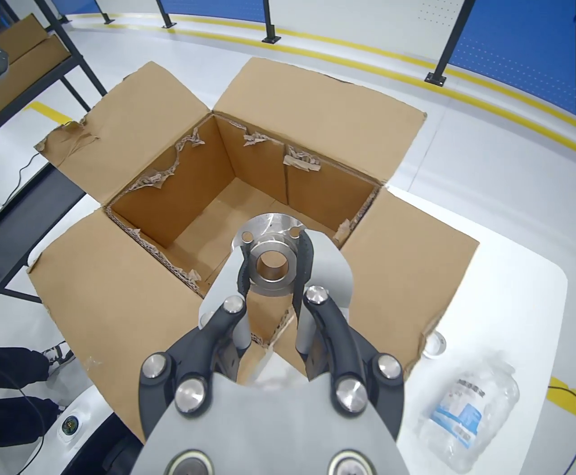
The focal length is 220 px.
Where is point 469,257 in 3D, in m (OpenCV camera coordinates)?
(0.200, 0.015, 0.227)

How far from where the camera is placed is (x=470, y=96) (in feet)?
4.654

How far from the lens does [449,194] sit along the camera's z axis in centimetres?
112.8

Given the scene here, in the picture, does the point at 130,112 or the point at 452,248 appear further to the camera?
the point at 130,112

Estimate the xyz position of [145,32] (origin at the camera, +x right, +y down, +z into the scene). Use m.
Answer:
(-1.568, -2.427, 2.247)

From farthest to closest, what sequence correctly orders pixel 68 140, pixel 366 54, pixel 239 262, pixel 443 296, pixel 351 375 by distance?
pixel 366 54, pixel 68 140, pixel 443 296, pixel 239 262, pixel 351 375

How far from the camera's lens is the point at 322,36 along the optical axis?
1.691 m

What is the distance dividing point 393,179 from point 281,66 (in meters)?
1.040

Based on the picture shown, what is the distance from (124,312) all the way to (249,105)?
33.1 centimetres

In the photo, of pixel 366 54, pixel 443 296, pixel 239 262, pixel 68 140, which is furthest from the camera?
pixel 366 54

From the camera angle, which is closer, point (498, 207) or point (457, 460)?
point (457, 460)

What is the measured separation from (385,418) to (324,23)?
2.394 m

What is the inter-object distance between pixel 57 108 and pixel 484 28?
3.302 meters

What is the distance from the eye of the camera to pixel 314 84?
0.322 meters

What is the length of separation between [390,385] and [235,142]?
0.409 metres

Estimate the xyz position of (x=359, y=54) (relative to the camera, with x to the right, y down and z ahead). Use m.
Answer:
(0.626, -1.542, 1.663)

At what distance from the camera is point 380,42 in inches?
59.67

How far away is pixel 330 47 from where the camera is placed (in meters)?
1.713

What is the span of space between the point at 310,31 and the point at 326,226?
2177 millimetres

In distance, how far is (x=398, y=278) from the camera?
222 millimetres

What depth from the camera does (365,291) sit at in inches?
8.65

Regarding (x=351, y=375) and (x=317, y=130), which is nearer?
(x=351, y=375)

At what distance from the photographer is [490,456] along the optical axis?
0.270 m
